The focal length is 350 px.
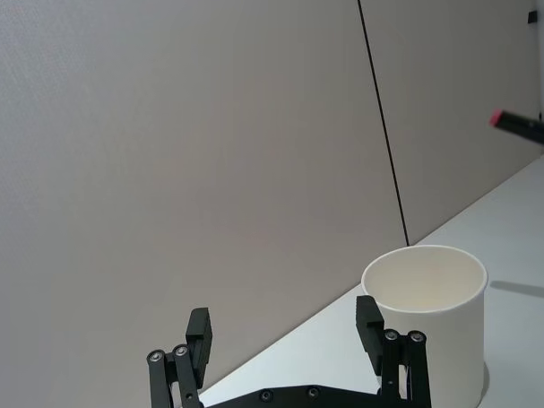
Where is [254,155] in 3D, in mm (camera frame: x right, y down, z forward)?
(-19, -51, 372)

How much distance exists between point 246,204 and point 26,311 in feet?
0.70

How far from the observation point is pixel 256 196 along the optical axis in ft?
1.24

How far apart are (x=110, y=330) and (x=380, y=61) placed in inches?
16.95

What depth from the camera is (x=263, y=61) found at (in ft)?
1.19

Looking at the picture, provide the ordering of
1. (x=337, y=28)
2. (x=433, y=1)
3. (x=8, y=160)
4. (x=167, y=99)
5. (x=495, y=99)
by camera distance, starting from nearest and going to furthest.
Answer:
(x=8, y=160), (x=167, y=99), (x=337, y=28), (x=433, y=1), (x=495, y=99)

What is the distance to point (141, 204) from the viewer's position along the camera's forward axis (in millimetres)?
319

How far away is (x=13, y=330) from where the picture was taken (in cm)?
27.9

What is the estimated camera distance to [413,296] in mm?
303

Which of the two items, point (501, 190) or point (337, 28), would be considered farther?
point (501, 190)

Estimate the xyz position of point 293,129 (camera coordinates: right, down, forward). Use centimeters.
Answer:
(2.4, -8.3, 39.3)

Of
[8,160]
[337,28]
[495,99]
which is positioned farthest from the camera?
[495,99]

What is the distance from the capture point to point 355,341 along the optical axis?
376 millimetres

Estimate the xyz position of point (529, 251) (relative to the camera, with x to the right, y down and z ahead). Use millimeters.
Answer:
(316, 58, 433)

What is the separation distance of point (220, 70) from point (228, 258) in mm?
190

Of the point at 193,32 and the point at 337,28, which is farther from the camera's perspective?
the point at 337,28

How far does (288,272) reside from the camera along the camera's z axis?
0.41 meters

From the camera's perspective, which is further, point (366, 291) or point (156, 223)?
point (156, 223)

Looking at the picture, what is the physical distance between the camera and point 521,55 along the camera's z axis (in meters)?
0.59

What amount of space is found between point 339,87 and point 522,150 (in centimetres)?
43.9

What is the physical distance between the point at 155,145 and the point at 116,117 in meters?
0.04

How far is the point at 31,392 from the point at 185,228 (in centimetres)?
18.2

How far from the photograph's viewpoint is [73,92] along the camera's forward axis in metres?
0.28
